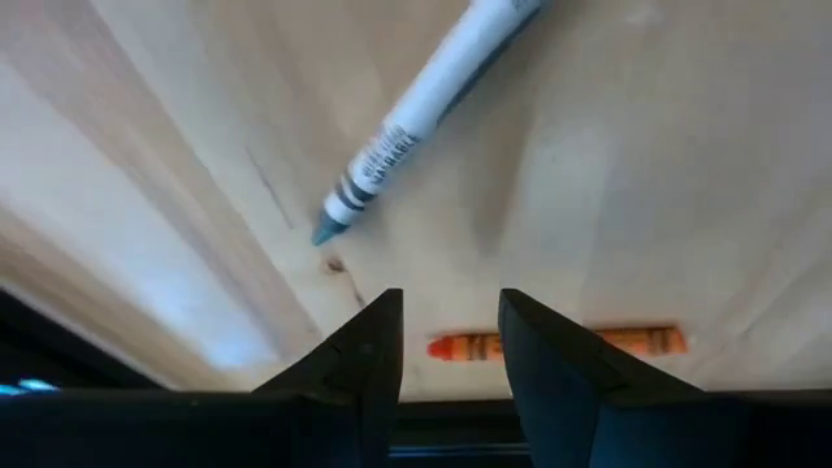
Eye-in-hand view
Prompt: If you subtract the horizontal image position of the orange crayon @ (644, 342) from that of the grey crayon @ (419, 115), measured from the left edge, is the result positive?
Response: No.

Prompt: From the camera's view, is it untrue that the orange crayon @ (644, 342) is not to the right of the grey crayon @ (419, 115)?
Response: Yes.

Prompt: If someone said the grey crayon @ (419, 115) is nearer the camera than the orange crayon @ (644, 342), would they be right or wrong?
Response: Right.

